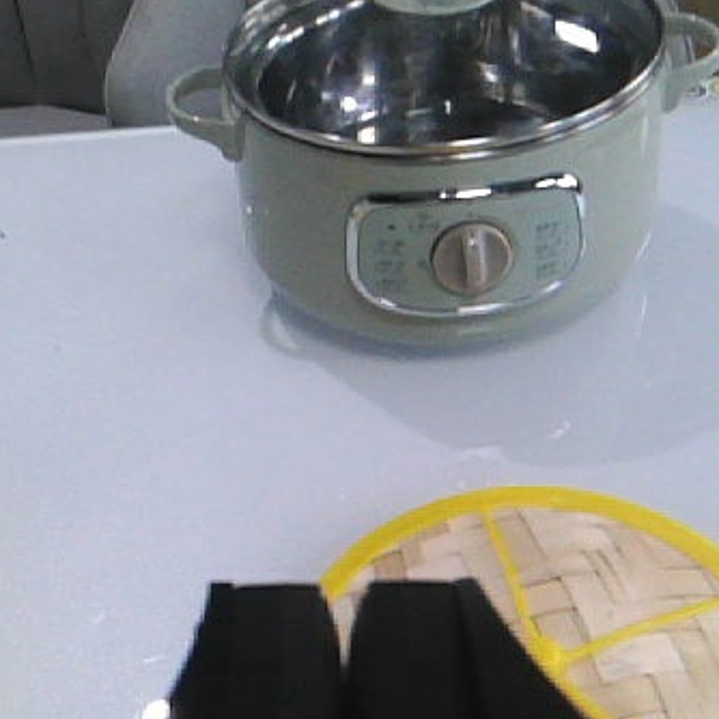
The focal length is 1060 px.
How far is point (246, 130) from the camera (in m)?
0.555
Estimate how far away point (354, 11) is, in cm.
60.7
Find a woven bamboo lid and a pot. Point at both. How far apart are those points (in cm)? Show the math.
Woven bamboo lid: pixel (657, 636), depth ~ 42.2 cm
Pot: pixel (457, 175), depth ~ 50.4 cm
Gap across the image ~ 21.0 cm
Depth gap = 50.4 - 42.2 = 8.2 cm
Straight-line distance = sqrt(gap across the image**2 + depth gap**2) = sqrt(21.0**2 + 8.2**2) = 22.5 cm
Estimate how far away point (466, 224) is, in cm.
51.4
